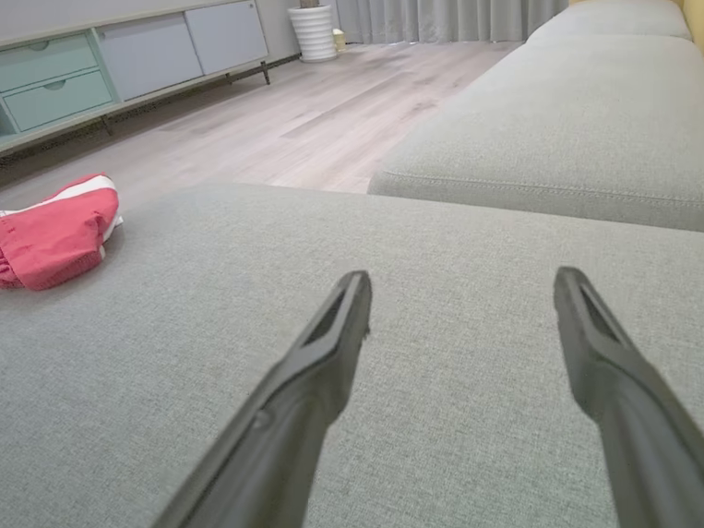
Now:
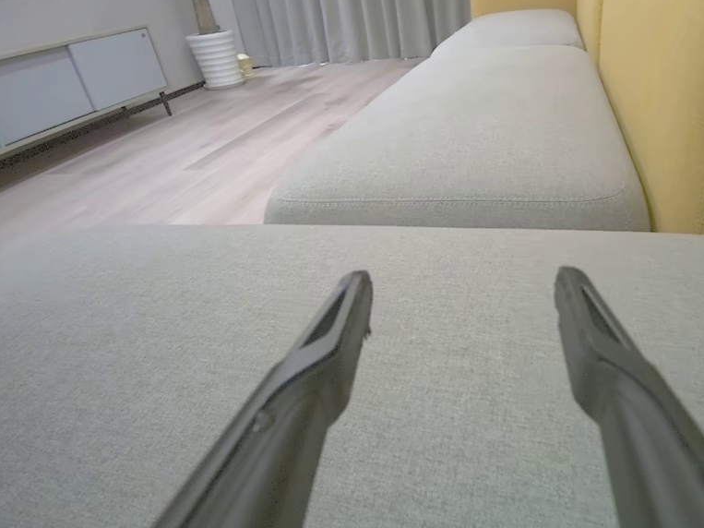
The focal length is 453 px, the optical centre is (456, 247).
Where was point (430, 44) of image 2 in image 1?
[521, 29]
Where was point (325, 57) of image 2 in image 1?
[415, 37]
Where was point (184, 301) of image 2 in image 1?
[314, 259]
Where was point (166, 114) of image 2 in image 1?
[265, 83]
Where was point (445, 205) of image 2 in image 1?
[550, 192]
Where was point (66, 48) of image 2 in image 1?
[183, 14]
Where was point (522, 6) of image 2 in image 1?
out of view
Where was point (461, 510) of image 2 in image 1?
[604, 496]
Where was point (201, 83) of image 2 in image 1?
[298, 55]
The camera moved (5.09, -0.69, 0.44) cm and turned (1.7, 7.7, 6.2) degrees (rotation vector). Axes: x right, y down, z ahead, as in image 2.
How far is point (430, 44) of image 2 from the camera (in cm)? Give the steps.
Match in image 1: (521, 29)
Lens distortion: small
Without the rotation = (521, 29) rotated by (-1.7, -7.7, -6.2) degrees = (437, 44)
Shift in x = 437 - 430 = 7 px, too small to triangulate
Depth by eye ≈ 365.5 cm
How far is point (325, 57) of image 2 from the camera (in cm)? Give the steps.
Match in image 1: (415, 37)
Lens distortion: small
Without the rotation = (415, 37) rotated by (-1.7, -7.7, -6.2) degrees = (331, 57)
Shift in x = 331 - 325 = 6 px, too small to triangulate
Depth by eye ≈ 388.7 cm
